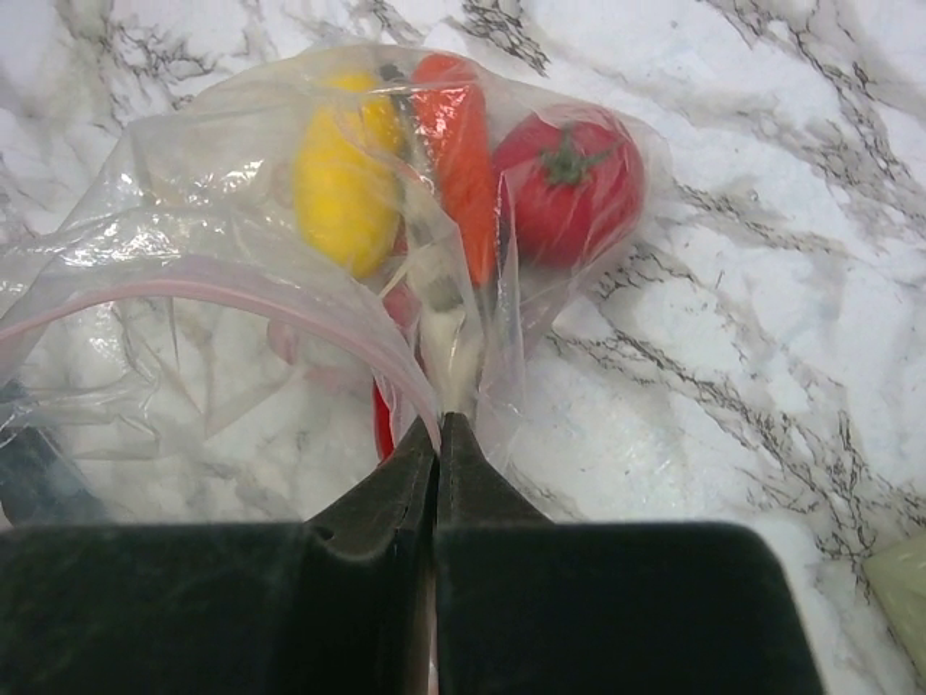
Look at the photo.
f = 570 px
Question: The red tomato at (570, 165) right or left of gripper? Format: JSON
Answer: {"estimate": "right"}

Question: Given a maximum fingertip travel of 5 in, is the orange carrot out of reach of the gripper? Format: JSON
Answer: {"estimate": true}

Question: Along the gripper's pointing axis, does a displacement of 3 in leave the fingertips short of the plane level with the red tomato at (570, 165)? Format: JSON
Answer: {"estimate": true}

